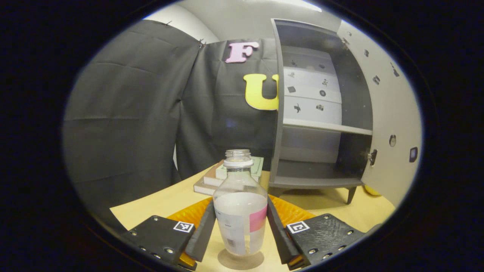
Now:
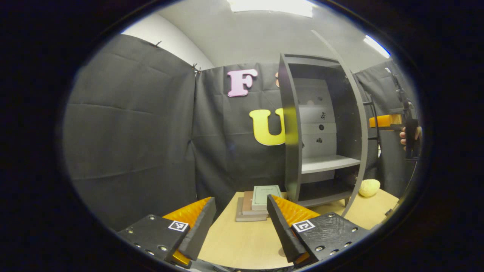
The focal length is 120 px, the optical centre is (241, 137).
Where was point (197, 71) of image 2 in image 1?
[202, 44]
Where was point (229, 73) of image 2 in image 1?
[231, 44]
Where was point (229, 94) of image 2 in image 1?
[227, 61]
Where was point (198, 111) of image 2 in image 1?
[194, 75]
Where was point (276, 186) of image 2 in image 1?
[261, 158]
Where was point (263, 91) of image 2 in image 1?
[262, 59]
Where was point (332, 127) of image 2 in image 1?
[337, 95]
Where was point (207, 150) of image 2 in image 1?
[195, 112]
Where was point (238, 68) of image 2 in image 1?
[240, 41]
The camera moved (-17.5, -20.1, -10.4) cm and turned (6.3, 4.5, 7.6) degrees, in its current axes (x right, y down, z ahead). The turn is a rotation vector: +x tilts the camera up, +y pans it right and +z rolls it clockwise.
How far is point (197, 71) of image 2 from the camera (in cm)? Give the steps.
Same point in image 1: (202, 44)
Lens distortion: too large to triangulate
Estimated depth ≈ 110.9 cm
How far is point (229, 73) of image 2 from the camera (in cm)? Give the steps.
Same point in image 1: (231, 44)
Lens distortion: too large to triangulate
Estimated depth ≈ 104.0 cm
